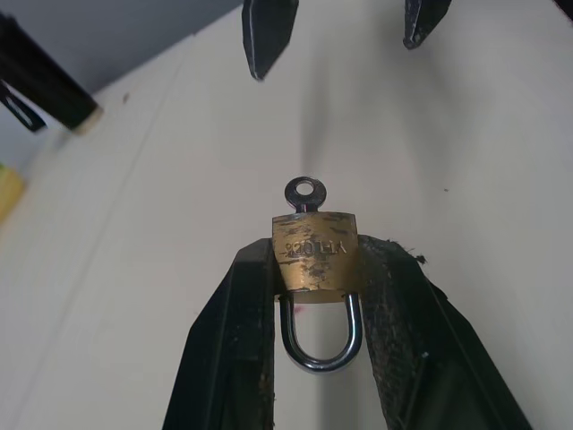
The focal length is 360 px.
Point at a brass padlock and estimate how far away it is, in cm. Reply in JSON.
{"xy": [315, 244], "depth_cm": 8.7}
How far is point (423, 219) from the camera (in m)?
0.170
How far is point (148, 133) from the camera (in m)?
0.434
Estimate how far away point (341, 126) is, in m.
0.243
